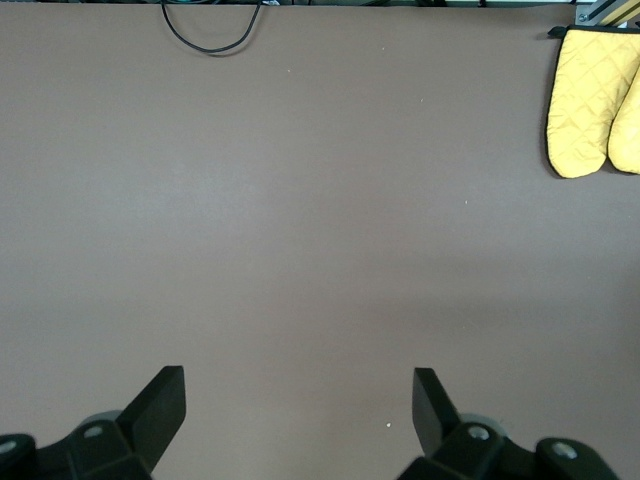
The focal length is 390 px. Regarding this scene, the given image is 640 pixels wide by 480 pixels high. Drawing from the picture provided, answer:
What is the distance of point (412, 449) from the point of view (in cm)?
65.1

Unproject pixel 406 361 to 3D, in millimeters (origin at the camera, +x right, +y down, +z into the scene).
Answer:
(139, 195, 643)

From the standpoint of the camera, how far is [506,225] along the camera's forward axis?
0.634 metres

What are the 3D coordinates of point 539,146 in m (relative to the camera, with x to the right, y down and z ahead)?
(0.353, -0.160, 0.628)

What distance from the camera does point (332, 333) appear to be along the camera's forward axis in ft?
2.101

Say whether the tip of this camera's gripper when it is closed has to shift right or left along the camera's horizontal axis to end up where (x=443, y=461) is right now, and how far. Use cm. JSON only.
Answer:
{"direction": "right", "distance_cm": 3.8}

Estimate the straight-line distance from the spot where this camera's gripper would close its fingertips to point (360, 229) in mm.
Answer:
481

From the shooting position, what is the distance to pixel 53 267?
2.091ft

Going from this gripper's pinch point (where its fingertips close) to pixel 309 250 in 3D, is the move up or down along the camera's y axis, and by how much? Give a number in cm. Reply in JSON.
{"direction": "up", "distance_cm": 5.2}

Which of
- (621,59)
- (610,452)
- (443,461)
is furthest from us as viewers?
(610,452)

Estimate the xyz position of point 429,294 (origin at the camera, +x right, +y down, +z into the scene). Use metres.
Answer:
(0.175, 0.083, 0.638)

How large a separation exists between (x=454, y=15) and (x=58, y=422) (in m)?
0.940

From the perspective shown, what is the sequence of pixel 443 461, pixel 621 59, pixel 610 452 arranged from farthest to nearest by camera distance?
pixel 610 452 → pixel 621 59 → pixel 443 461

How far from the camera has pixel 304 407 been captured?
64.7 centimetres

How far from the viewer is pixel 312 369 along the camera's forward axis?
644 mm

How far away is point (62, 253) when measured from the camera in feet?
2.087

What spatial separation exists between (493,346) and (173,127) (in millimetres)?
639

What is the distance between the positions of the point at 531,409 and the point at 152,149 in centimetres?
76.4

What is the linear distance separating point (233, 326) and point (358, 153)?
350 millimetres

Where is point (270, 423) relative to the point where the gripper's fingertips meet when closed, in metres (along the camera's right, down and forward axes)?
(-0.078, 0.239, 0.484)

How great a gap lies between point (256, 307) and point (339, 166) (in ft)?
0.877

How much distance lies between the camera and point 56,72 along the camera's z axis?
2.044 ft

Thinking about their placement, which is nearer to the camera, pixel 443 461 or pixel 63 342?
pixel 443 461

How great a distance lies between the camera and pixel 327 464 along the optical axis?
0.652 meters

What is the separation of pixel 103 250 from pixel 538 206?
2.362ft

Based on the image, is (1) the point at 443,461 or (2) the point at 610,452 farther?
(2) the point at 610,452
